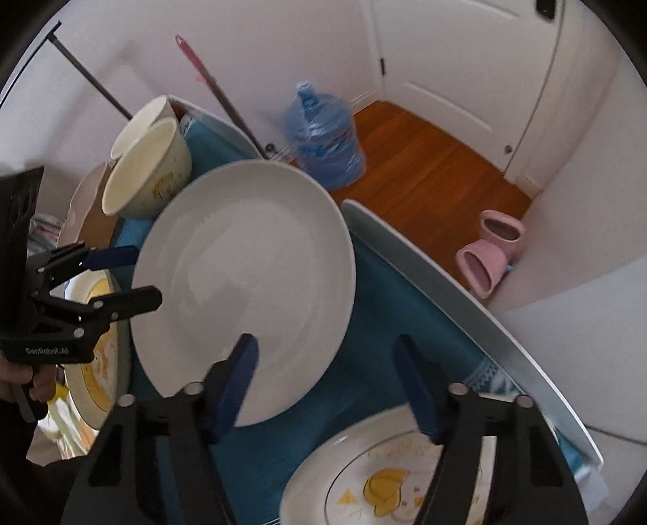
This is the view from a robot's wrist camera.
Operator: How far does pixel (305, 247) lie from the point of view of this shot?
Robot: 164 millimeters
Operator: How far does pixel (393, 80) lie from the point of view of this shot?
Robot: 1008 millimeters
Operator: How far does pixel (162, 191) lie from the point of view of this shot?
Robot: 182 millimeters
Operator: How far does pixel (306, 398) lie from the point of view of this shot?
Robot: 148 millimeters
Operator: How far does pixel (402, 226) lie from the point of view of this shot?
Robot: 971 millimeters
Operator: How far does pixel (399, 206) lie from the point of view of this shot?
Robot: 997 millimeters
